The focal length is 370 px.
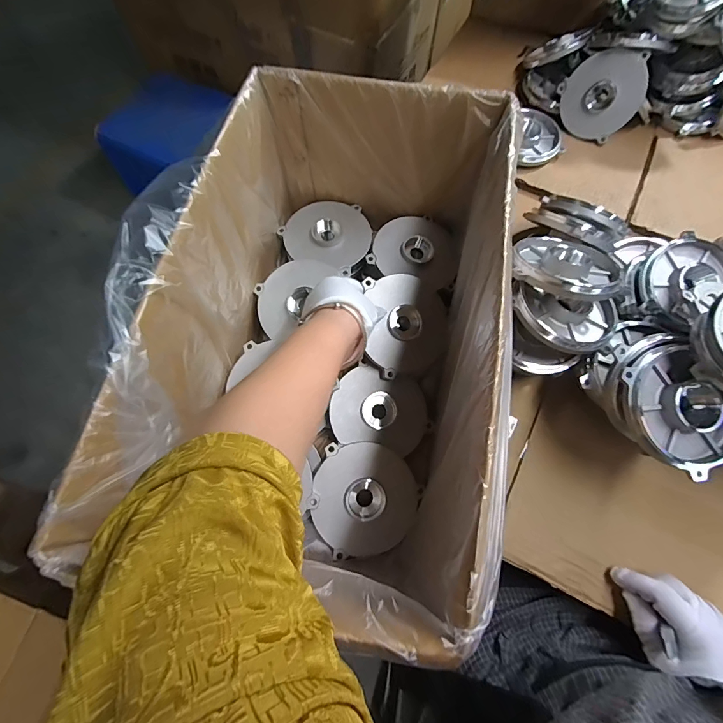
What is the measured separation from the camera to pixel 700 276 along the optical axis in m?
0.444

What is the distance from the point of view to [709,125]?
0.628 m

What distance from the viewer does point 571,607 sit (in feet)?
1.371

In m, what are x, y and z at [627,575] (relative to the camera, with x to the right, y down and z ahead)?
(0.273, 0.220, 0.377)

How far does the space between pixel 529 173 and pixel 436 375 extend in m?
0.388

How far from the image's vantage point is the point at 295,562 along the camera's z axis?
0.190 m

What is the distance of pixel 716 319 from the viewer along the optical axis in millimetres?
316

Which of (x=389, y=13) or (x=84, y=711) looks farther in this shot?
(x=389, y=13)

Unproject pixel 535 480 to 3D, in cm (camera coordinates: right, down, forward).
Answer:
(20.4, 13.9, 42.9)

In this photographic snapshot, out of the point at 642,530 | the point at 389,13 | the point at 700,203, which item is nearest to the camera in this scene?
the point at 642,530

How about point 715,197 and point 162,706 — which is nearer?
point 162,706

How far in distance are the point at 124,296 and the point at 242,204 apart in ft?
0.552

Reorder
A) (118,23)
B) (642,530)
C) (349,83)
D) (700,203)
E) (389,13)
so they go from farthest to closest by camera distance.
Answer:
(118,23), (389,13), (700,203), (642,530), (349,83)

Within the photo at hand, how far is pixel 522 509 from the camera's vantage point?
1.356 feet

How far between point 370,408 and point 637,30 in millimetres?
660

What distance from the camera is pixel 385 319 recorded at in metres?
0.414

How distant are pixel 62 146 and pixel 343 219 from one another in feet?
6.522

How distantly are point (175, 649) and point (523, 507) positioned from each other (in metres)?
0.387

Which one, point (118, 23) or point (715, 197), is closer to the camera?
point (715, 197)

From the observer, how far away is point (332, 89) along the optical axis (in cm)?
36.4

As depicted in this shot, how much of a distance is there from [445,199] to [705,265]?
0.319 meters

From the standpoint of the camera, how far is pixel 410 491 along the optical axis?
0.391 metres

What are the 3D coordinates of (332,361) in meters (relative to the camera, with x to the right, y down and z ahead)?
(-0.022, 0.000, 0.279)
